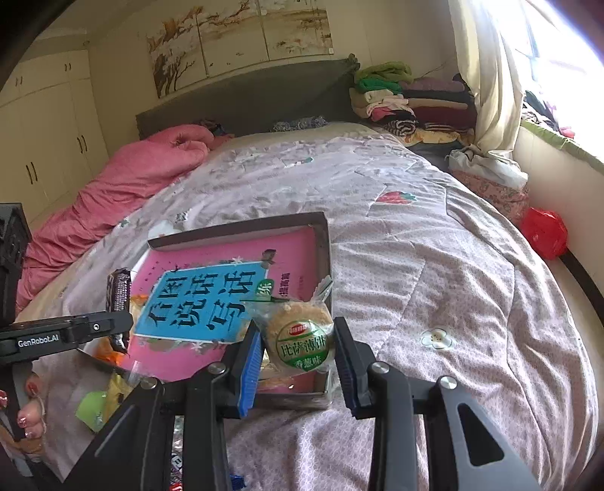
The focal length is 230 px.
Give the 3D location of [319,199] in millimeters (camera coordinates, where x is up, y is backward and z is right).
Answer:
(116, -412, 37)

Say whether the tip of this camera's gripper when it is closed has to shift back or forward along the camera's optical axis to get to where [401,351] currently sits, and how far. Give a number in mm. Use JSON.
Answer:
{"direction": "forward", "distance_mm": 42}

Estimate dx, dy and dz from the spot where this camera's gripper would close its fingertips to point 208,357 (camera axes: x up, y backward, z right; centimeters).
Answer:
(-4.8, -5.7, -8.3)

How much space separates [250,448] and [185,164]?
0.974 metres

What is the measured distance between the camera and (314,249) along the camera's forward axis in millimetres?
270

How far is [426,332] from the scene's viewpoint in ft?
0.600

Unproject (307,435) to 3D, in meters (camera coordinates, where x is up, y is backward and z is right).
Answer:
(-0.118, -0.128, 0.006)

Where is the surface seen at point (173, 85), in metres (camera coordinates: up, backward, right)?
(1.791, -1.546, -1.266)

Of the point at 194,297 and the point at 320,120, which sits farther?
the point at 320,120

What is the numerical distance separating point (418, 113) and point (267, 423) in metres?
1.772

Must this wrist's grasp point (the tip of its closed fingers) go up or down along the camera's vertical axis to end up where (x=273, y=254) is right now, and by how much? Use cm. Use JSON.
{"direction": "up", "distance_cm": 4.8}

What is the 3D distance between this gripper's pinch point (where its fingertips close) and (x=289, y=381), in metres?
0.050

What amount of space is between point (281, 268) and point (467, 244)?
0.242m

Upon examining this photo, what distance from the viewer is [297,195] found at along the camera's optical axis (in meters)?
0.449

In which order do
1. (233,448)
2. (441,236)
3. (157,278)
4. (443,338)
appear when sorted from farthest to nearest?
(157,278)
(441,236)
(443,338)
(233,448)

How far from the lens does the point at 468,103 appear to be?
1.029 metres

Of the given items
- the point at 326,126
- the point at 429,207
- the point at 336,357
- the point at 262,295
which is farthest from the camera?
the point at 326,126

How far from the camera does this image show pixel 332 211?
36.7 cm

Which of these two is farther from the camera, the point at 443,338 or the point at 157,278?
the point at 157,278

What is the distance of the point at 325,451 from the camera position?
4.68 inches

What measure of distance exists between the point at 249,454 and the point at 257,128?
2059 mm

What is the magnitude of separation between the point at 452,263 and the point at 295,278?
6.84 inches

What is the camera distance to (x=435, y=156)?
1.209 metres

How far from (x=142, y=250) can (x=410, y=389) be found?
15.80 inches

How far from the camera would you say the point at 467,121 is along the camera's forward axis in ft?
3.518

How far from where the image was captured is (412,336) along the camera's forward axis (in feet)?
0.596

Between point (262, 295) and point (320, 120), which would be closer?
point (262, 295)
